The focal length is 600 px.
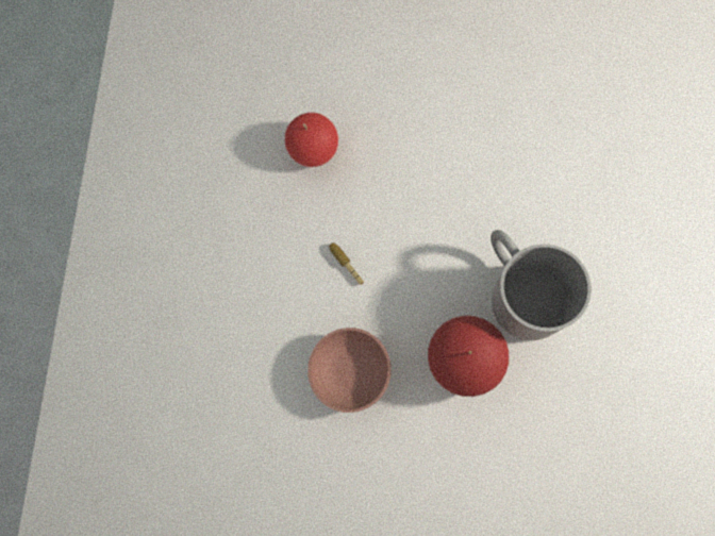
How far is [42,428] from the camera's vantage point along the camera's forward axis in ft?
2.234

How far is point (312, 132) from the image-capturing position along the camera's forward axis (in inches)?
25.78

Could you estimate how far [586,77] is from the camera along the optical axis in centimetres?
68.8

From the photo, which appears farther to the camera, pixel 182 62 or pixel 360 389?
pixel 182 62

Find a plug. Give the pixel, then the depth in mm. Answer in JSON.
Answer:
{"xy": [344, 261], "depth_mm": 665}

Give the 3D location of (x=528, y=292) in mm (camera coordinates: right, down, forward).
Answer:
(184, 27, 640)

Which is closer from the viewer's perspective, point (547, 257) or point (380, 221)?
point (547, 257)

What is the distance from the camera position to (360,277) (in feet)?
2.176

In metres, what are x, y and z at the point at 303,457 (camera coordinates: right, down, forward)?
(-0.057, 0.202, 0.637)

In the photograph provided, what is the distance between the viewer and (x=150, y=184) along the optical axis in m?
0.729

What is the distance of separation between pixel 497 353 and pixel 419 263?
0.146 m

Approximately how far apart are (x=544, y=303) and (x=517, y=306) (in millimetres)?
28

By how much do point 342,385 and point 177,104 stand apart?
403 millimetres

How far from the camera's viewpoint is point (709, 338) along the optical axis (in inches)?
24.03

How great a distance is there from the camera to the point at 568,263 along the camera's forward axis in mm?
574

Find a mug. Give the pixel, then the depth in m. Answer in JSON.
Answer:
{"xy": [537, 288], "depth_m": 0.639}

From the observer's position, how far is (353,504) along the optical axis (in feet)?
2.036

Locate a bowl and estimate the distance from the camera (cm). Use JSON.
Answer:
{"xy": [349, 370], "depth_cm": 64.7}

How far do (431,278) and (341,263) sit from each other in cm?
10.2

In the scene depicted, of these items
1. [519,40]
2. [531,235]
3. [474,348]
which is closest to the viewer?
[474,348]
